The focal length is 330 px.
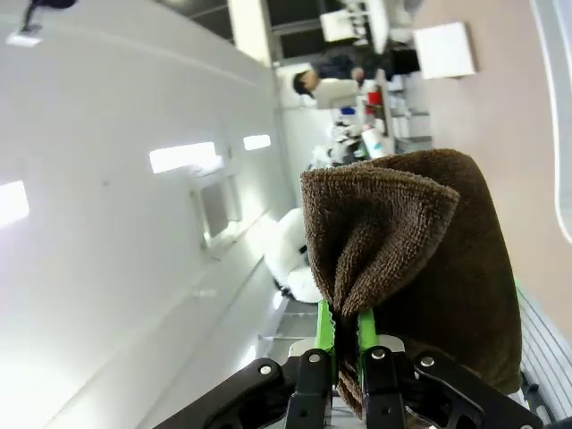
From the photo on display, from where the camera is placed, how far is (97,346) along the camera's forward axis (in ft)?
5.39

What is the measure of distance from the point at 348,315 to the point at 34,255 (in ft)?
5.78

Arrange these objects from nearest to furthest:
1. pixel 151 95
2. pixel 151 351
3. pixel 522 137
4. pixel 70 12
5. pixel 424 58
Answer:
pixel 522 137, pixel 424 58, pixel 70 12, pixel 151 351, pixel 151 95

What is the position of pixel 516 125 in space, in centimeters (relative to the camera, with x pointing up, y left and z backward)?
(14.8, -35.3, -38.6)

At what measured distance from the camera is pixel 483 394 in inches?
2.74

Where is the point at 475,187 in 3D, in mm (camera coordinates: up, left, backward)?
(17, -90, -133)

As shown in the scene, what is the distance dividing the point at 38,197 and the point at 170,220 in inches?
47.50

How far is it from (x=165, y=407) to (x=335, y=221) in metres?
2.57

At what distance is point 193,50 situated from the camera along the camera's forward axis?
3.06 metres

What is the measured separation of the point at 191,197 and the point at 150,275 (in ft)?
2.96

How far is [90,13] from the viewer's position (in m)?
1.64

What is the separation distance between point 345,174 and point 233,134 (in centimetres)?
392.6

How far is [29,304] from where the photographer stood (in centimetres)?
125.5

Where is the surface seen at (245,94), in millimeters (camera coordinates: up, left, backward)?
(1837, 511, -4359)

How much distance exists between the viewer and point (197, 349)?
8.651ft

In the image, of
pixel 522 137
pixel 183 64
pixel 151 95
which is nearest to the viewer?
pixel 522 137

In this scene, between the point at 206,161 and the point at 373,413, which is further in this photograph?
the point at 206,161

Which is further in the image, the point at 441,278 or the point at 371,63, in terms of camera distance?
the point at 371,63

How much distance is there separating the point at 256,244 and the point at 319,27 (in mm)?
4254

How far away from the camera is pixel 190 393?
244.1 cm

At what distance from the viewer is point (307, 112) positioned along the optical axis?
5.73 m

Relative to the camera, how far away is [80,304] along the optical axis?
5.196ft

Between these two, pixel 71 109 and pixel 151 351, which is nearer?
pixel 71 109
